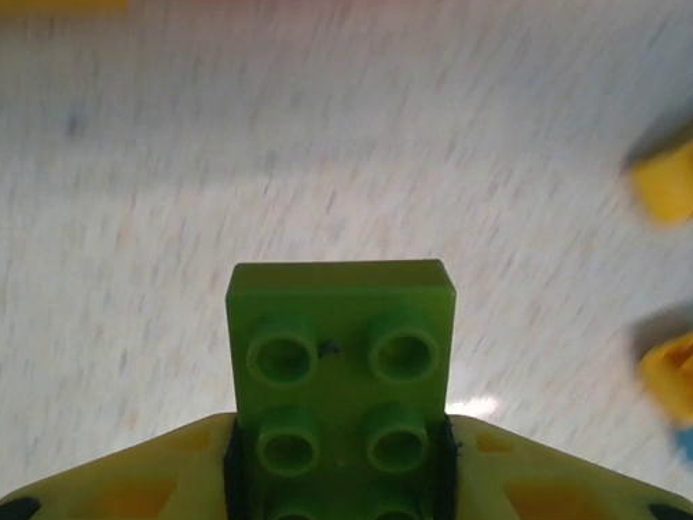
Input: For this image, is the spot at [682, 483] less than 400 mm away from the camera?
Output: Yes.
Input: How far does the camera sit from the spot at [95, 435]?
Output: Approx. 209 mm.
Input: Check if the spot at [574, 443] is closer to camera than the spot at [252, 175].
Output: No.
Input: How far back from the lens is the spot at [96, 286]?
Output: Approx. 202 mm.
Input: What depth does the camera see the spot at [18, 141] at?
Output: Approx. 189 mm.
Input: How far from the camera would you say the spot at [593, 378] is?
Output: Approx. 260 mm.
Input: how far apart the spot at [18, 141] and the spot at [593, 378]
Output: Approx. 267 mm.
